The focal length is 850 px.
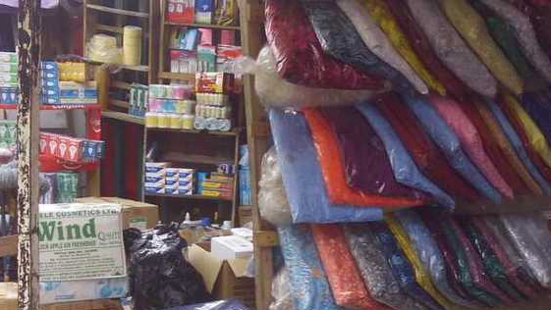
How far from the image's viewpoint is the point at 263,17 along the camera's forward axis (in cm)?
295

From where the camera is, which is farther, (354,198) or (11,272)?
(11,272)

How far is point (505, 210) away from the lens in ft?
10.2

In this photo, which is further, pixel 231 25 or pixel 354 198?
pixel 231 25

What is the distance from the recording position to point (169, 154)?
7419 mm

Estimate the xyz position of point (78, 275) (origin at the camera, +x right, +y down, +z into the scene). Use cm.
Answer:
(-74, 45, 313)

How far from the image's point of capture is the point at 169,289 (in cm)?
344

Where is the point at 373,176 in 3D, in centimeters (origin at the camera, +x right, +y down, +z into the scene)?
(32, 7, 273)

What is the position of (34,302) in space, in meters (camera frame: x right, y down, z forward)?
(-0.65, 0.40, 2.25)

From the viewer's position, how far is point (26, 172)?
2.21 meters

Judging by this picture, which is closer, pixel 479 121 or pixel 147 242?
pixel 479 121

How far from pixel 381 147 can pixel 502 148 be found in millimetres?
427

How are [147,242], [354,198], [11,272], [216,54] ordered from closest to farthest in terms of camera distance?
[354,198] → [147,242] → [11,272] → [216,54]

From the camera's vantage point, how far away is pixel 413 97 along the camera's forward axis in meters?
2.88

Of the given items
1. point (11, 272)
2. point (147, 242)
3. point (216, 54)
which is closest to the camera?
point (147, 242)

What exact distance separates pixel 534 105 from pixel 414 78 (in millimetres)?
599

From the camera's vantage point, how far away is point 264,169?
9.53 ft

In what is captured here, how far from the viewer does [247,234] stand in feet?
13.3

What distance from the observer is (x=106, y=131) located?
786cm

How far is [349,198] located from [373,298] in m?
0.36

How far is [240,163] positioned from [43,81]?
1821 mm

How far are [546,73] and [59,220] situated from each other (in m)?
1.82

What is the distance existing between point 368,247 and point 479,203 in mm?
497
